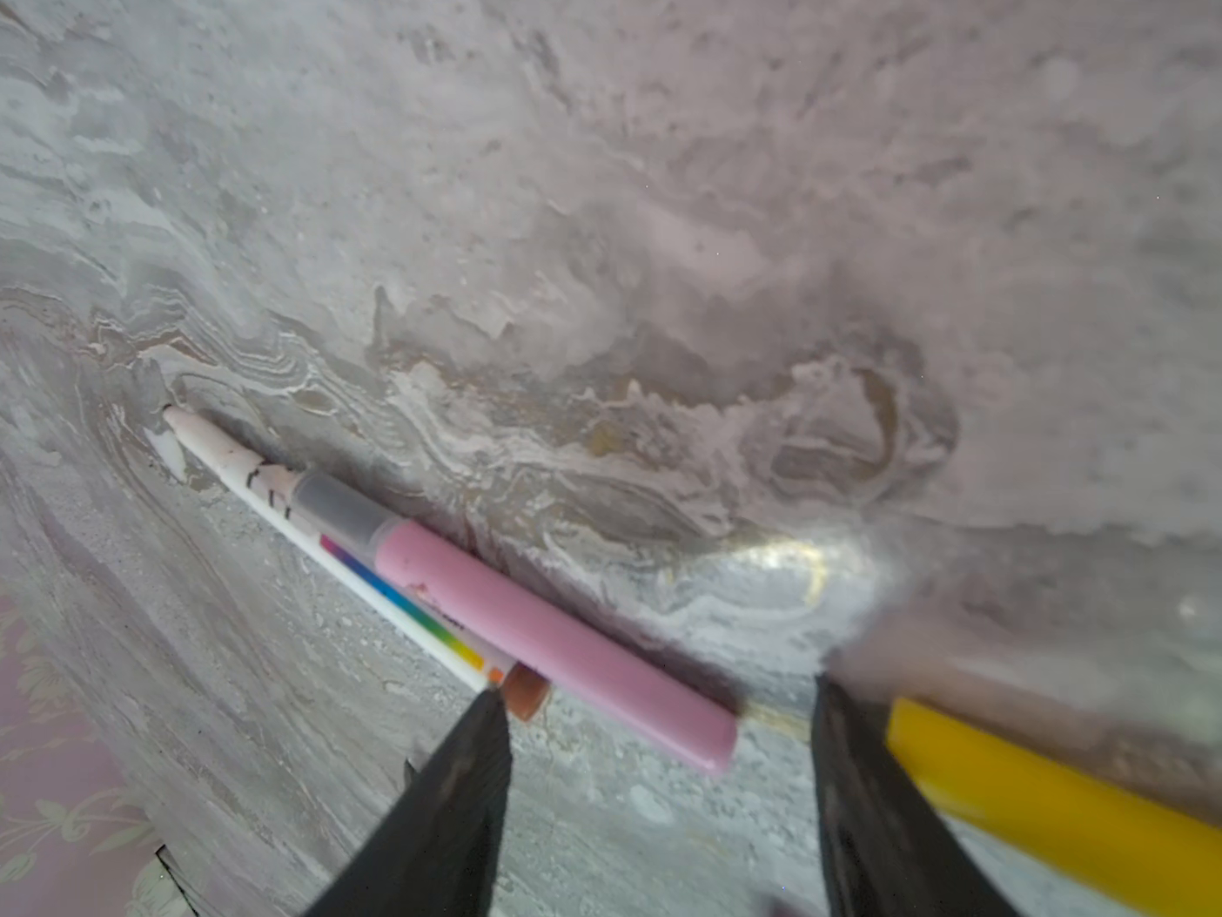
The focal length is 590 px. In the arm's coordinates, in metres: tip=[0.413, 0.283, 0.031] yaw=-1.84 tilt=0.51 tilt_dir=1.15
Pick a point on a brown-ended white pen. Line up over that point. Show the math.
Brown-ended white pen: at (395, 583)
Going straight down, the gripper lands at: (688, 656)
Offset right in the picture ≈ -0.060 m
Offset up in the picture ≈ 0.001 m
Picture right, in the arm's axes = (cos(yaw), sin(yaw)) = (cos(-1.84), sin(-1.84)) = (-0.266, -0.964)
Picture up, in the arm's axes = (-sin(yaw), cos(yaw)) = (0.964, -0.266)
Move = offset right * picture right + offset up * picture up = -0.060 * (-0.266, -0.964) + 0.001 * (0.964, -0.266) = (0.017, 0.058) m
Goal = tip + move = (0.413, 0.283) + (0.017, 0.058) = (0.430, 0.341) m
Length of the move = sqrt(0.017^2 + 0.058^2) = 0.060 m
Lined up before the move (within 0.02 m)? 0.060 >= 0.02, so no
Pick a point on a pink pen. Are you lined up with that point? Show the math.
Pink pen: at (556, 645)
Going straight down, the gripper lands at: (688, 656)
Offset right in the picture ≈ -0.023 m
Offset up in the picture ≈ -0.001 m
Picture right, in the arm's axes = (cos(yaw), sin(yaw)) = (cos(-1.84), sin(-1.84)) = (-0.266, -0.964)
Picture up, in the arm's axes = (-sin(yaw), cos(yaw)) = (0.964, -0.266)
Move = offset right * picture right + offset up * picture up = -0.023 * (-0.266, -0.964) + (-0.001) * (0.964, -0.266) = (0.005, 0.022) m
Goal = tip + move = (0.413, 0.283) + (0.005, 0.022) = (0.418, 0.305) m
Length of the move = sqrt(0.005^2 + 0.022^2) = 0.023 m
Lined up (within 0.02 m)? 0.023 >= 0.02, so no
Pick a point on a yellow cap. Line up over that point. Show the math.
Yellow cap: at (1083, 818)
Going straight down, the gripper lands at: (688, 656)
Offset right in the picture ≈ 0.058 m
Offset up in the picture ≈ 0.008 m, after correcting for the viewing angle (in raw pixels, the point is below the landing spot)
Picture right, in the arm's axes = (cos(yaw), sin(yaw)) = (cos(-1.84), sin(-1.84)) = (-0.266, -0.964)
Picture up, in the arm's axes = (-sin(yaw), cos(yaw)) = (0.964, -0.266)
Move = offset right * picture right + offset up * picture up = 0.058 * (-0.266, -0.964) + 0.008 * (0.964, -0.266) = (-0.008, -0.058) m
Goal = tip + move = (0.413, 0.283) + (-0.008, -0.058) = (0.405, 0.225) m
Length of the move = sqrt((-0.008)^2 + (-0.058)^2) = 0.059 m
Lined up before the move (within 0.02 m)? 0.059 >= 0.02, so no
